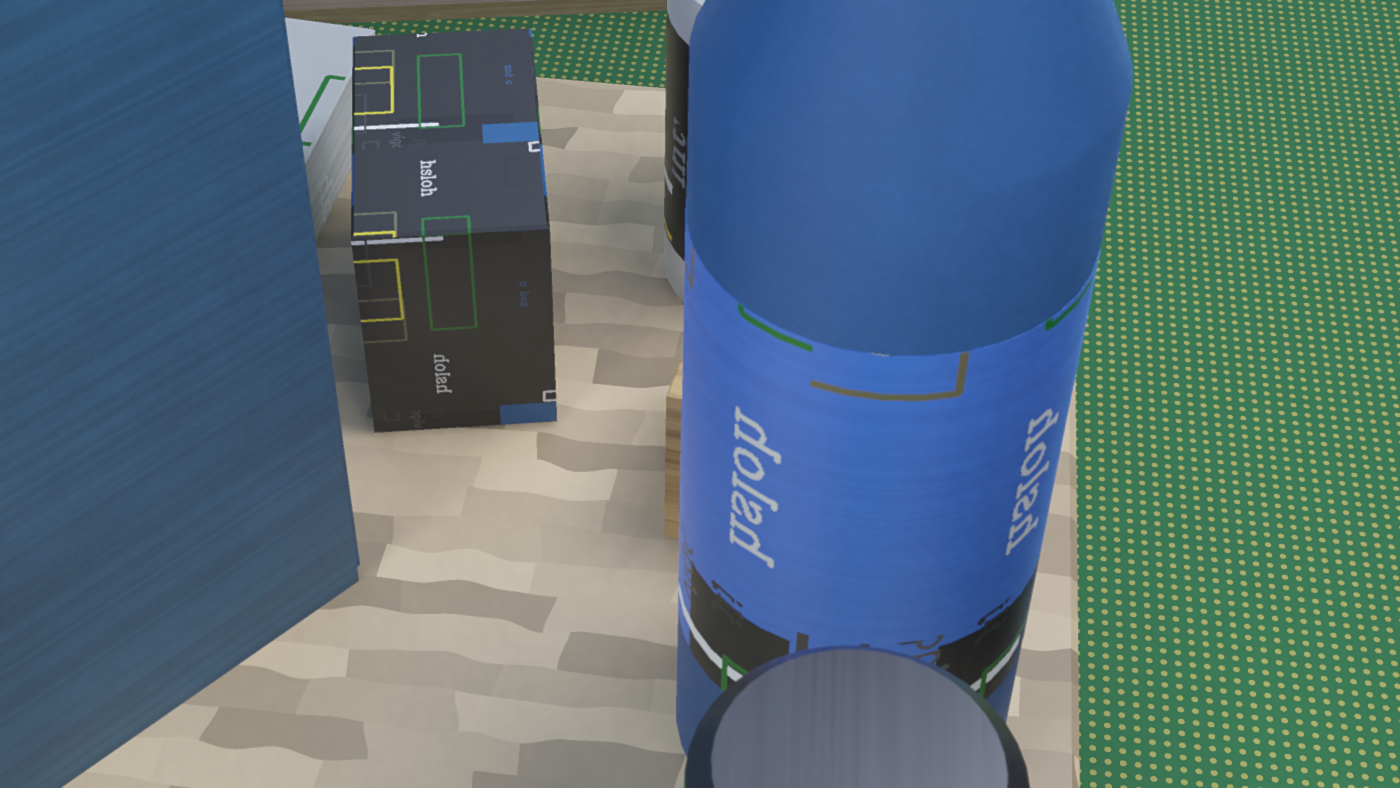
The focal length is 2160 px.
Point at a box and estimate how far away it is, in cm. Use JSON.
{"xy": [451, 230], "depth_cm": 51.8}
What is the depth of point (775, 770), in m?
0.327
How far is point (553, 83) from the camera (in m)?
0.672
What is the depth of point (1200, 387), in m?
1.508
